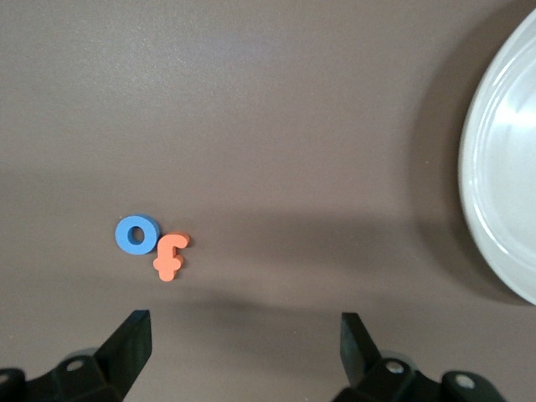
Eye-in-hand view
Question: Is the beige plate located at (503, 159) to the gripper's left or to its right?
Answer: From what I can see, right.

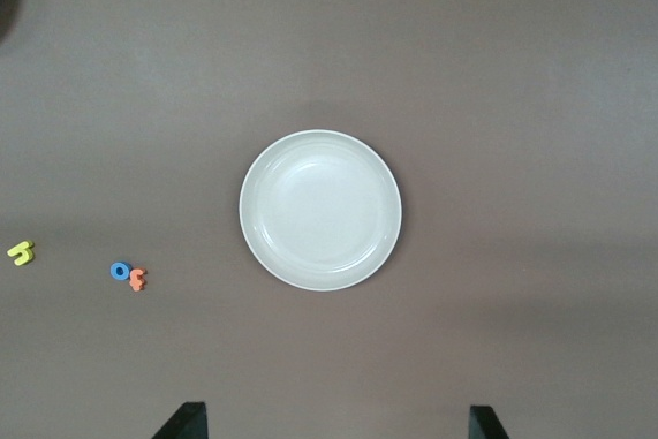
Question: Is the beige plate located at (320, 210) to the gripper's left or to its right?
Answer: From what I can see, left.

